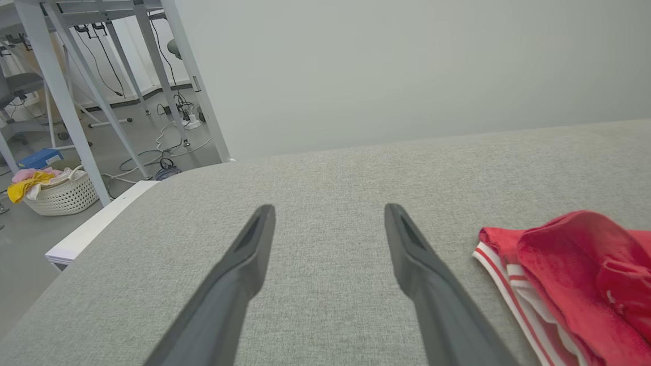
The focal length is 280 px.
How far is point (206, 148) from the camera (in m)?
1.522
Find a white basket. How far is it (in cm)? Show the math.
Location: (67, 199)
Edge pixels: (54, 186), (70, 214)
Span in pixels = sqrt((70 - 54)^2 + (214 - 186)^2) = 32 px
Actual span: about 12.7 cm
Depth = focal length * actual span / span in pixels = 280 * 12.7 / 32 = 111.1 cm
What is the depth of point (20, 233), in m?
1.114
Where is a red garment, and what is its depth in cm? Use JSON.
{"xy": [601, 268], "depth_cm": 14.3}
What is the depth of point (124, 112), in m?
2.523
